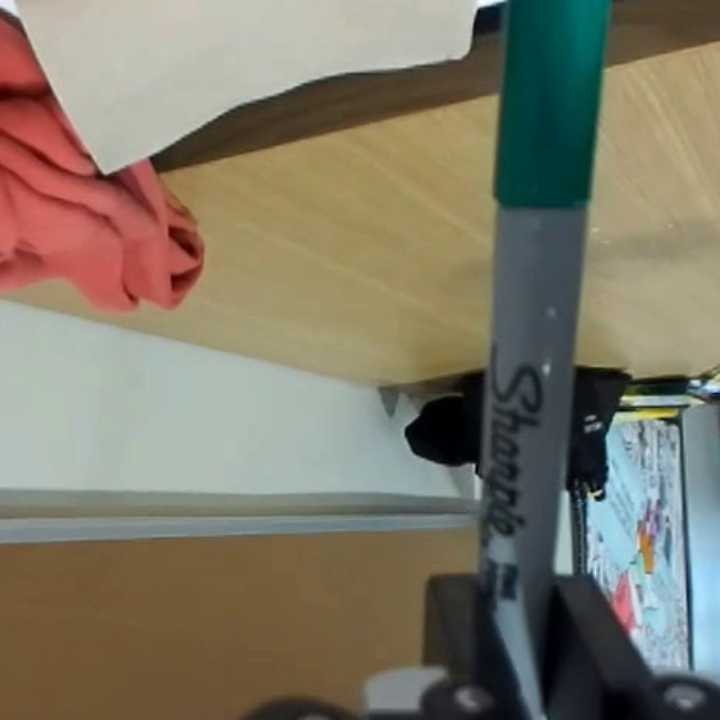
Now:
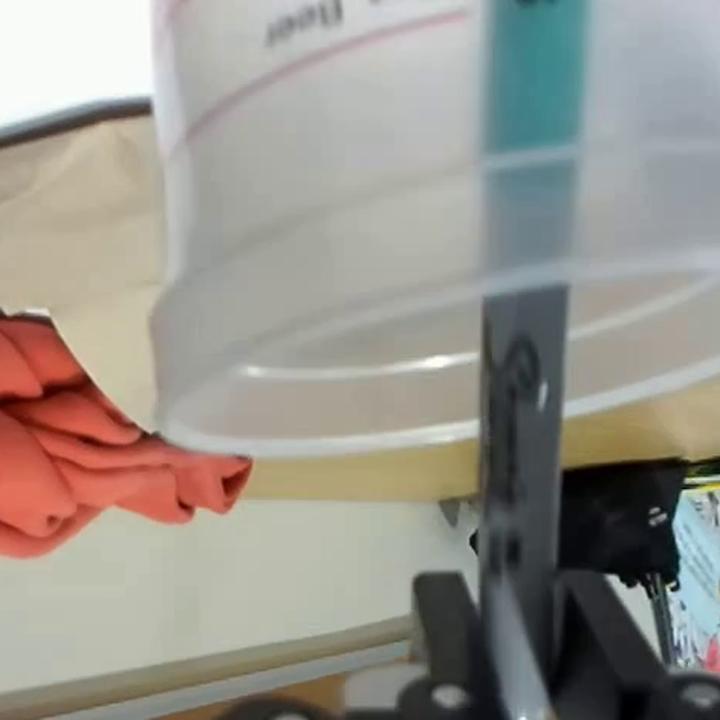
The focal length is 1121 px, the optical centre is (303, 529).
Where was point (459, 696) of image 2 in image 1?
on the gripper
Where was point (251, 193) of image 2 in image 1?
out of view
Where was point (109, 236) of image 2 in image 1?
out of view
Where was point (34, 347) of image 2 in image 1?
out of view
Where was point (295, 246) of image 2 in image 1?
out of view
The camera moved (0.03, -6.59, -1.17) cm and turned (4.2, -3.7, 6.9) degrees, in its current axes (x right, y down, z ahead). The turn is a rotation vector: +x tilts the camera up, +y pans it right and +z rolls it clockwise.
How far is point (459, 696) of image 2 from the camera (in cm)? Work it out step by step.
In image 1: it moves with the camera, so can't triangulate
Estimated depth ~ 12.9 cm
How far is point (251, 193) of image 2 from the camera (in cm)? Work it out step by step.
In image 1: out of view, so can't triangulate
Estimated depth ~ 13.1 cm
